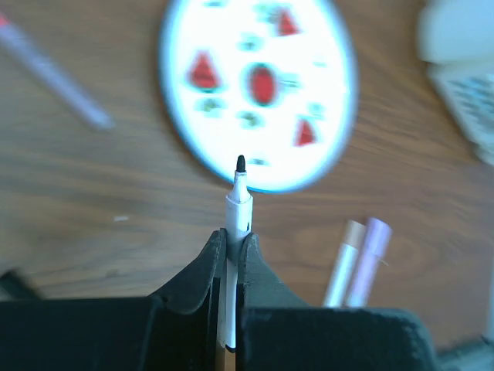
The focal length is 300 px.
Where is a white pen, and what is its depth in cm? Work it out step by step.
Pixel: (14, 40)
Edges: (44, 82), (59, 67)
Size in the image = sqrt((59 - 44)^2 + (82 - 67)^2) = 21 px
Real size: about 1.4 cm
Distance from the camera = focal length * real size / size in the image = 300 * 1.4 / 21 = 20.0 cm
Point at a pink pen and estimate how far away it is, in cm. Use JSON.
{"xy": [378, 236], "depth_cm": 38.1}
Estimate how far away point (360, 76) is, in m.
0.362
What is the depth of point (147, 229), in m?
0.240
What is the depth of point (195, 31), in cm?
23.7
